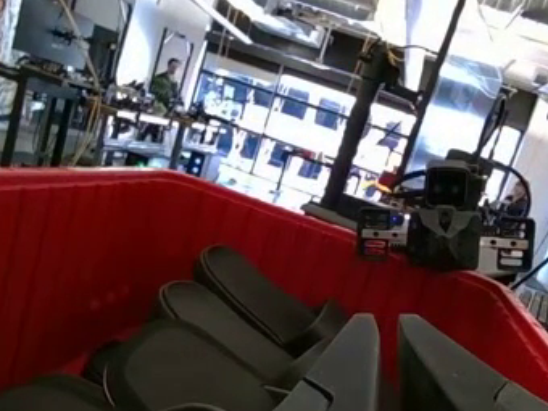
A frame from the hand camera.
[request] Please give distance of the surface at (321, 387) from the surface at (392, 63). Report lengths in centimetres.
[reply] I'd say 126cm.
[request] What distance separates the surface at (342, 76) from the camera in centimetres?
[reply] It's roughly 570cm from the lens.
[request] Range to the surface at (213, 155) in centimetres?
[reply] Estimated at 574cm.
